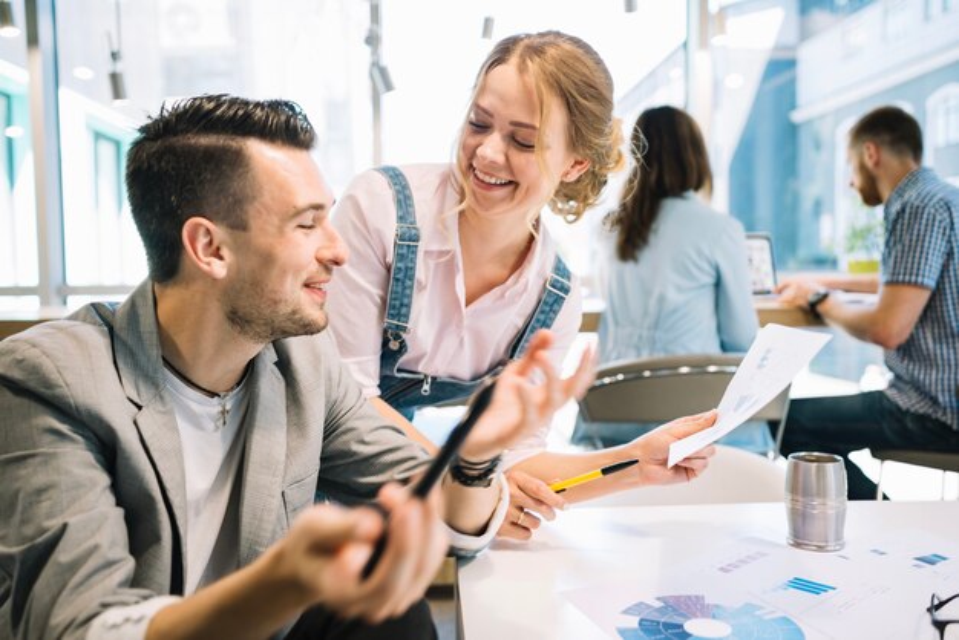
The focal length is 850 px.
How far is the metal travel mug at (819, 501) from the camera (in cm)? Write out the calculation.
Edge pixels: (815, 452), (815, 551)
Real size parallel to the image plane ≈ 13.7 cm
Size in pixels = 551 − 452 = 99 px
Depth = focal length × real size / size in pixels = 850 × 13.7 / 99 = 117.6 cm
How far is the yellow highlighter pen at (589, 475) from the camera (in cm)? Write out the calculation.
Edge pixels: (551, 490), (638, 461)
Real size parallel to the image plane ≈ 14.2 cm
Size in pixels = √((638 − 551)² + (490 − 461)²) = 92 px
Depth = focal length × real size / size in pixels = 850 × 14.2 / 92 = 131.2 cm
